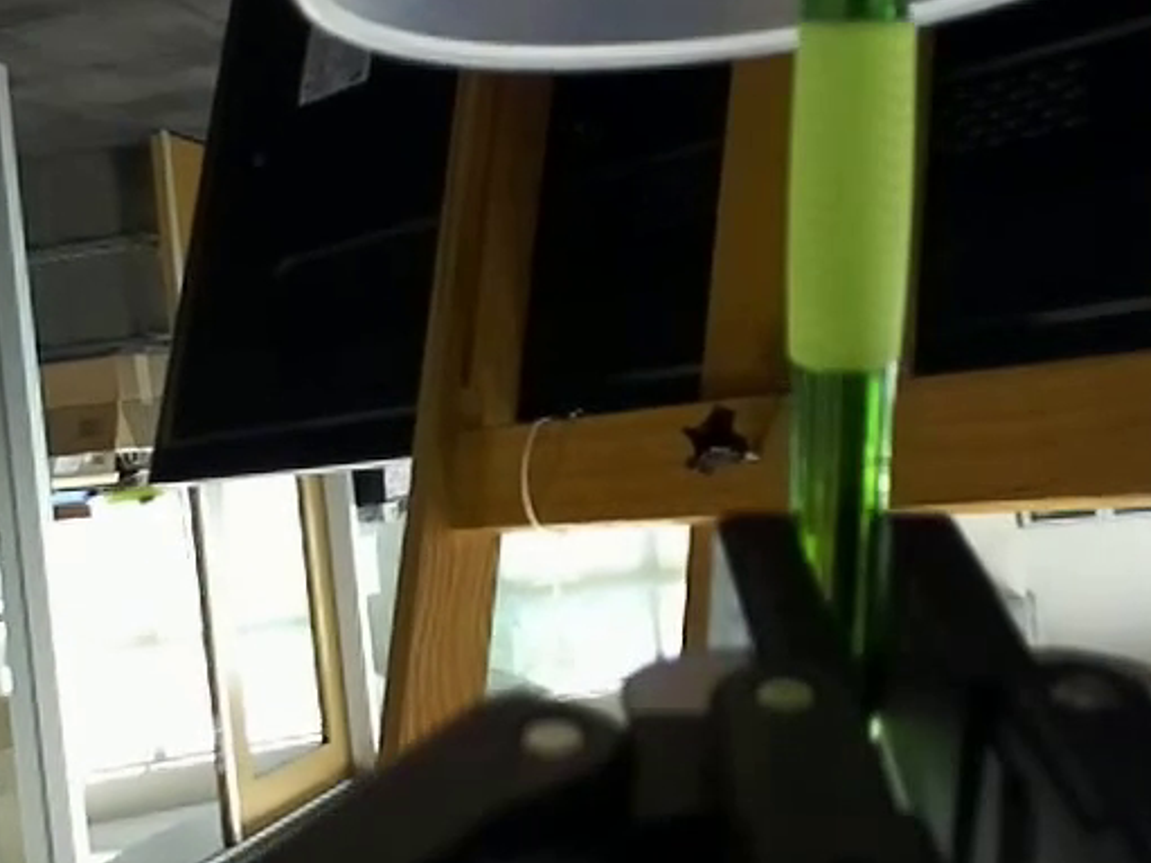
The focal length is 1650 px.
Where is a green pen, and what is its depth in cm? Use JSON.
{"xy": [852, 95], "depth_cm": 15.7}
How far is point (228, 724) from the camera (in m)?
5.045
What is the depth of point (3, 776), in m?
4.416
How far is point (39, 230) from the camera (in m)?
4.747
